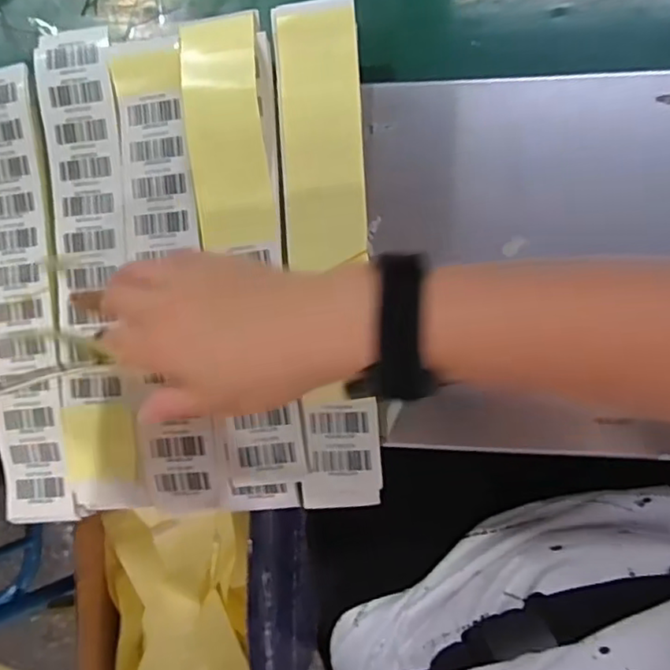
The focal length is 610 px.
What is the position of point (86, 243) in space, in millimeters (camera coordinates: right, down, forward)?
(-173, -64, 414)

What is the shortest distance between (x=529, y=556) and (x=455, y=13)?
368mm

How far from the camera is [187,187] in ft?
1.325

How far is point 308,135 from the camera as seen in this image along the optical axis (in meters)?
0.397

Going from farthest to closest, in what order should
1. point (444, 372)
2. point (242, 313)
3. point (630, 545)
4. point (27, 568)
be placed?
point (27, 568)
point (630, 545)
point (242, 313)
point (444, 372)

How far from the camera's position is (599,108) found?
388 mm

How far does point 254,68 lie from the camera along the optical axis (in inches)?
15.10

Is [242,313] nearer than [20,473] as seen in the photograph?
Yes

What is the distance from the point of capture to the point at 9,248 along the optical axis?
418mm

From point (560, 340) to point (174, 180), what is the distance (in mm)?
269

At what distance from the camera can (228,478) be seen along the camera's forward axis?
0.409 metres

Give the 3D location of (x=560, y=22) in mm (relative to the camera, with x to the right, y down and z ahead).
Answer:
(153, -213, 412)

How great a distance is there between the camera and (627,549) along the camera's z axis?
38.9 centimetres

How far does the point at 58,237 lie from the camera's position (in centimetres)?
41.5

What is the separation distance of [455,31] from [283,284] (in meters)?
0.250

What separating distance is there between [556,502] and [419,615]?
121 millimetres

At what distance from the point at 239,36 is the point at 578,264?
0.847 ft

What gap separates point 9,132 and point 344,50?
239 mm

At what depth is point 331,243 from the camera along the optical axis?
0.399m

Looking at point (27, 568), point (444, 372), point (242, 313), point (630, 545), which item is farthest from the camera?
point (27, 568)

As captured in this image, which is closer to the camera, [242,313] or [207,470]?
[242,313]

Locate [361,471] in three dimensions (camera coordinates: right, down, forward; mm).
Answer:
(17, 89, 402)

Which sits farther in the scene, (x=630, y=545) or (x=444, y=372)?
(x=630, y=545)
